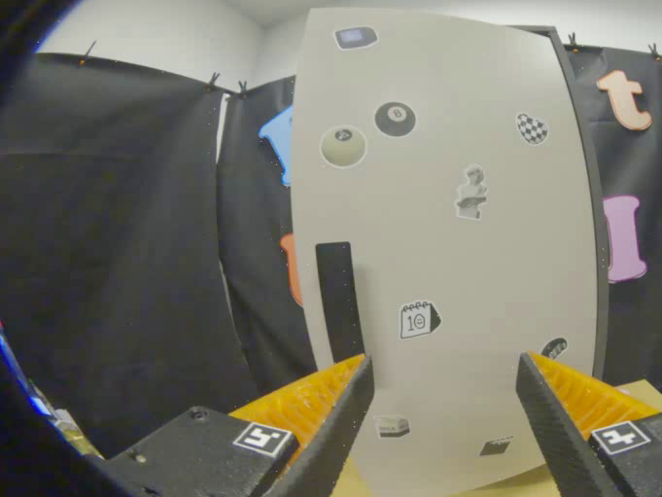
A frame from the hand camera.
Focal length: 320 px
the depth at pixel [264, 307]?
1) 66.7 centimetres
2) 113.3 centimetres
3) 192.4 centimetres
2

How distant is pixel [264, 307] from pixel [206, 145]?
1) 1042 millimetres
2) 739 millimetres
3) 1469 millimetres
2

